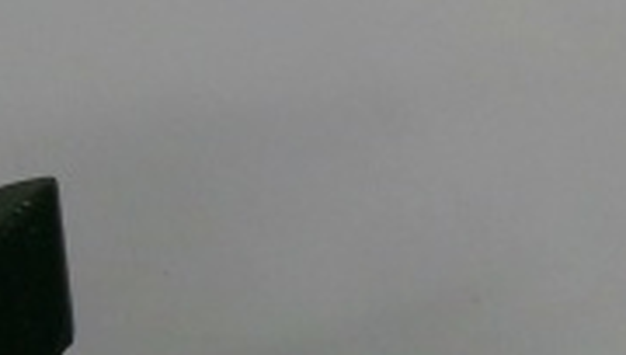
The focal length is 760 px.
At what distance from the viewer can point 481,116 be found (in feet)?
0.686

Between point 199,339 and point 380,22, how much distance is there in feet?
0.378

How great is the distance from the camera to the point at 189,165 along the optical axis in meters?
0.184

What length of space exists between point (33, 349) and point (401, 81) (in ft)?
0.483

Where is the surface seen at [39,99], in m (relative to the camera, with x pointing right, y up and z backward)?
(-0.069, 0.020, -0.189)

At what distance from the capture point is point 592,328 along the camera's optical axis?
173 mm

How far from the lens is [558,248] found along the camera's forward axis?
0.185m

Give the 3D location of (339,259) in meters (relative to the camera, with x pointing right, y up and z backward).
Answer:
(0.006, -0.019, -0.174)

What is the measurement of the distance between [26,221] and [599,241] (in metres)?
0.148

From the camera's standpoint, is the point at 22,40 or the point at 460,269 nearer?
the point at 460,269

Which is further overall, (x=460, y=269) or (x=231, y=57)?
(x=231, y=57)

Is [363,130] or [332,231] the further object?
[363,130]

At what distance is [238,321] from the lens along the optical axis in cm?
16.1

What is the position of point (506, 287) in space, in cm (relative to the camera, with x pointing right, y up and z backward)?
(4.5, -2.5, -17.6)

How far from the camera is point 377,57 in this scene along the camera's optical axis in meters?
0.217

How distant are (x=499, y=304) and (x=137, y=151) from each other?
0.093m

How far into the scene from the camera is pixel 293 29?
21.9 cm

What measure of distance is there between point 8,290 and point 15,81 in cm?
12.5

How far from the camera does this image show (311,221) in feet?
0.588

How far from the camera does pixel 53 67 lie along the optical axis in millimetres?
196

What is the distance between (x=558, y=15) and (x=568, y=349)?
119 millimetres
